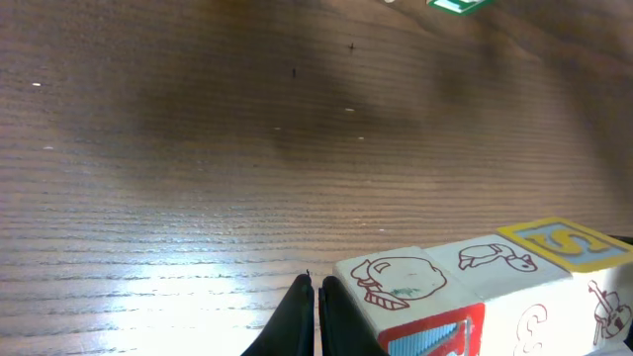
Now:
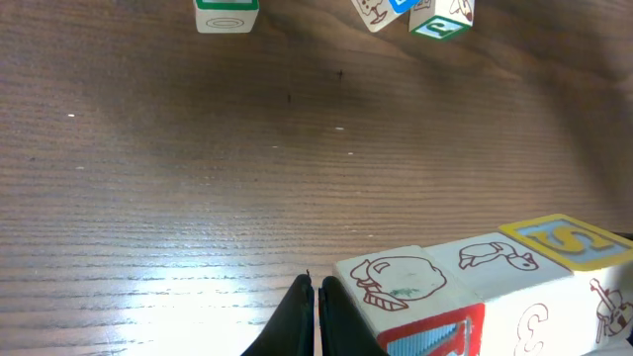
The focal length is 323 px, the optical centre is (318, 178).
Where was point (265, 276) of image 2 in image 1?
[265, 274]
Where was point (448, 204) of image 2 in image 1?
[464, 196]
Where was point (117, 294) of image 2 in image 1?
[93, 296]
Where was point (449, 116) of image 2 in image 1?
[467, 99]
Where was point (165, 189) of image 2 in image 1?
[151, 174]
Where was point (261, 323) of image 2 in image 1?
[260, 327]
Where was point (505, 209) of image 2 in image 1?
[523, 202]
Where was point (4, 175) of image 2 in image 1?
out of view
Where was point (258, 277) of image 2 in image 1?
[257, 276]
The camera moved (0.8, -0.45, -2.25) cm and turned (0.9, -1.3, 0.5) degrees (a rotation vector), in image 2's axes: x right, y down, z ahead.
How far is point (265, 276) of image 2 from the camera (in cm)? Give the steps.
Same point in image 1: (265, 274)
Lens distortion: small
Without the rotation = (265, 274) rotated by (-0.9, 1.3, -0.5) degrees = (273, 280)
Disparity in x = 273 - 265 = 8 px, too small to triangulate
Depth ≈ 19.9 cm
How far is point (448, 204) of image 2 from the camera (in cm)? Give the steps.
Same point in image 1: (464, 196)
Lens distortion: small
Without the rotation = (464, 196) rotated by (-0.9, 1.3, -0.5) degrees = (473, 200)
Disparity in x = 473 - 448 = 25 px
Pixels from centre = 473 - 318 = 155 px
Depth = (focal length * move right - pixels from centre * move ahead) / disparity = (323 * 0.8 - 155 * (-2.25)) / 25 = (258.4 - (-348.75)) / 25 = 607.15 / 25 = 24.3 cm
